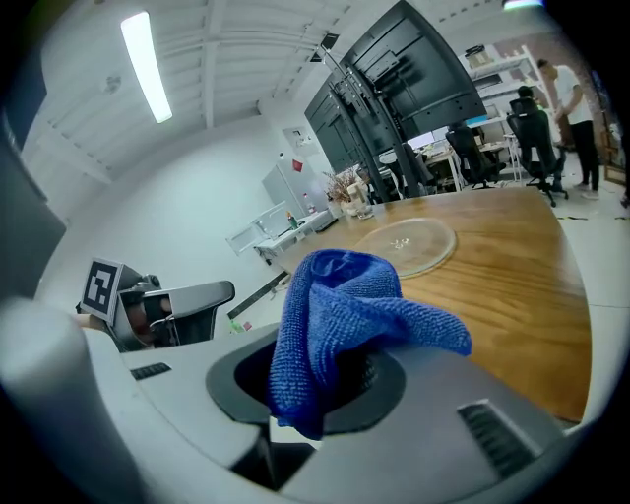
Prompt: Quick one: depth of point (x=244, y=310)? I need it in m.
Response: 2.134

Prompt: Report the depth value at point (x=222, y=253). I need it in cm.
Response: 195.7

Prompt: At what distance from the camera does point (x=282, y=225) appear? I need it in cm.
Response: 136.4

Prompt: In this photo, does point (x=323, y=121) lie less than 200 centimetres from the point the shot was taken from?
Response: Yes

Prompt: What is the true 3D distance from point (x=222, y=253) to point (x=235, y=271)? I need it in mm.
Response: 318

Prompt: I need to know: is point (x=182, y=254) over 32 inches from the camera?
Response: Yes

